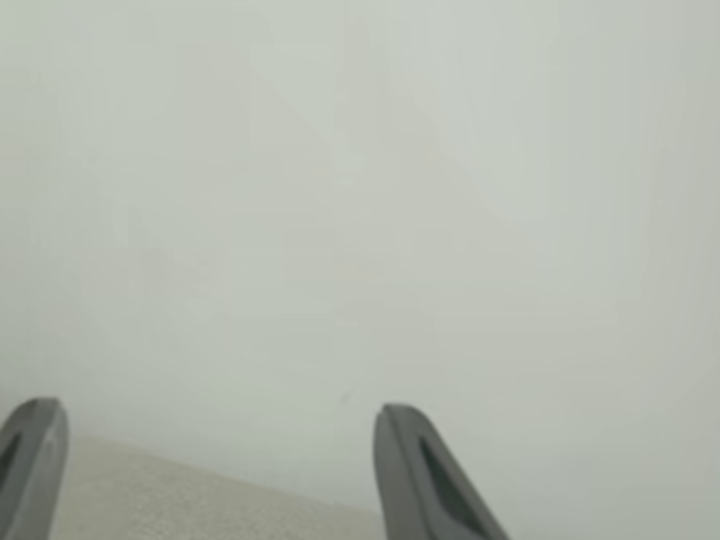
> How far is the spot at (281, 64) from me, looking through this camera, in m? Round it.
0.55
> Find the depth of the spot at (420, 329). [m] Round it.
0.58
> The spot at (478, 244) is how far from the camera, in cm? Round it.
56
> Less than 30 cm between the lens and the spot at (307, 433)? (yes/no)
No.
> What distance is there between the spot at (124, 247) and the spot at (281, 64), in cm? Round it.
18
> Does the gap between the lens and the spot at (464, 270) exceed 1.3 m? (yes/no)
No.
